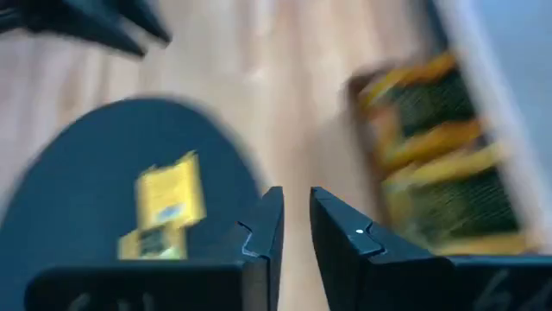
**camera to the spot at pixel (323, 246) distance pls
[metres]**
0.086 m

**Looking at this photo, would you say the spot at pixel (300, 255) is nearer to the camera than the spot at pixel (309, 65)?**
Yes

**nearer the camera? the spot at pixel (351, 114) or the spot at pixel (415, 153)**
The spot at pixel (415, 153)

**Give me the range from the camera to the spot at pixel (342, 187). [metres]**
0.269 m

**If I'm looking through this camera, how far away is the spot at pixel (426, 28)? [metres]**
0.294 m

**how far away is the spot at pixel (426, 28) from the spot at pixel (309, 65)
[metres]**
0.128 m

